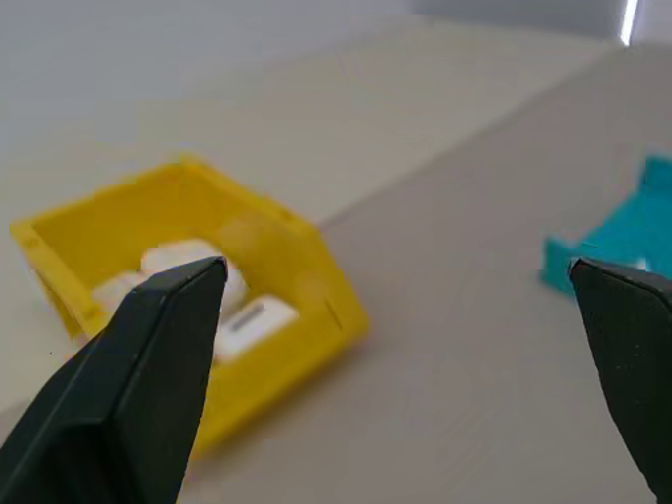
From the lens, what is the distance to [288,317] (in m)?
0.284

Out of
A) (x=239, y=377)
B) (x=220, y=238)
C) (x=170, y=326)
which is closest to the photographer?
(x=170, y=326)

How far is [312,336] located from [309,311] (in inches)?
0.49

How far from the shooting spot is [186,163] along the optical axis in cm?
33.3

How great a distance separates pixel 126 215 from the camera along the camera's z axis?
0.331m

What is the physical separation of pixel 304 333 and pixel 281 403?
0.039 metres

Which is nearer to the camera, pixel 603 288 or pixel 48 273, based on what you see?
pixel 603 288

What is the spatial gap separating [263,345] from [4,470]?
0.620 ft

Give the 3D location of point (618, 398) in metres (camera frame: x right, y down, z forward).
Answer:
(0.047, 0.024, 0.085)

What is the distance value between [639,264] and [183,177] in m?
0.286

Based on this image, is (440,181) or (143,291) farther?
(440,181)

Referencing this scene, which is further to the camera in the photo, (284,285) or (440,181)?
(440,181)

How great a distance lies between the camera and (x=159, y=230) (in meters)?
0.346

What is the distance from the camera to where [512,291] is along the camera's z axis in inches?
12.09

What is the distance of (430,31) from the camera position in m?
0.787

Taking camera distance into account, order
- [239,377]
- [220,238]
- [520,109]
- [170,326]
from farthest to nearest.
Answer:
[520,109] > [220,238] > [239,377] > [170,326]

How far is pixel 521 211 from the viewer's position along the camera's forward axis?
37.0cm

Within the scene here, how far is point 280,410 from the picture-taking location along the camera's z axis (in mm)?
258

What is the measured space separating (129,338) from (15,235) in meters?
0.259

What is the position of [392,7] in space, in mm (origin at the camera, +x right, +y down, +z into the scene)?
(96, -416, 877)

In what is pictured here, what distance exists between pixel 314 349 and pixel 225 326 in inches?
2.45

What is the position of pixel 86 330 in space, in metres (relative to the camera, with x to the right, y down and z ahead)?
(-0.102, 0.032, 0.214)

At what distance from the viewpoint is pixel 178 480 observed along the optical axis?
0.074 m
